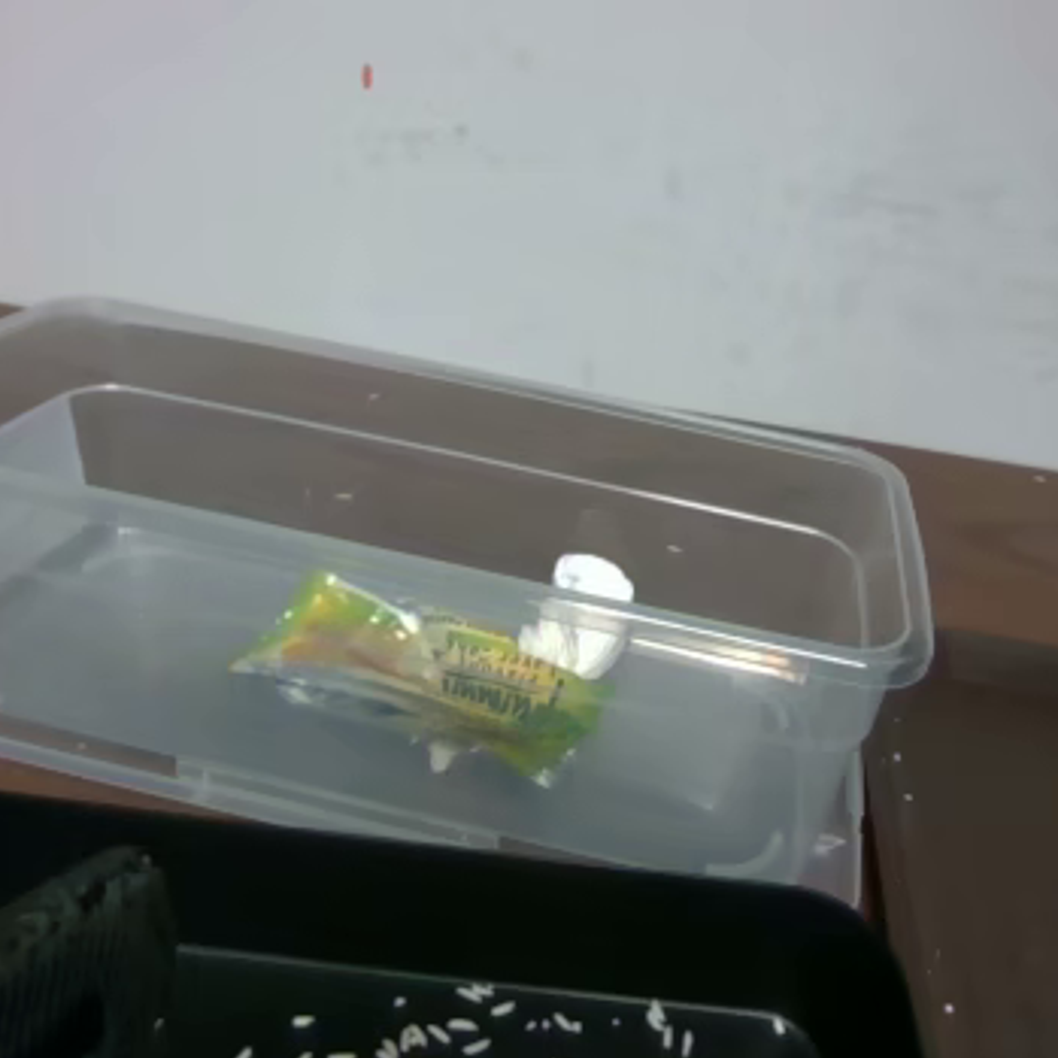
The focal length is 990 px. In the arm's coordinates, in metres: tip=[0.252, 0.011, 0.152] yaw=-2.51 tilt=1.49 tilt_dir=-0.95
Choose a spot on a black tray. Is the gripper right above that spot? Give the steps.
Black tray: pixel (334, 923)
Spot straight below the gripper: below the image
Gap right in the image ≈ -0.052 m
Gap up in the image ≈ 0.108 m
Image right, in the arm's axes = (cos(yaw), sin(yaw)) = (cos(-2.51), sin(-2.51)) = (-0.807, -0.590)
Image up, in the arm's axes = (-sin(yaw), cos(yaw)) = (0.590, -0.807)
Move = gap right · image right + gap up · image up = -0.052 · (-0.807, -0.590) + 0.108 · (0.590, -0.807) = (0.106, -0.056) m
Goal = tip + move = (0.252, 0.011) + (0.106, -0.056) = (0.358, -0.045) m
Distance to move = √(0.106² + (-0.056)²) = 0.120 m
Lined up (within 0.02 m)? 0.120 ≥ 0.02, so no
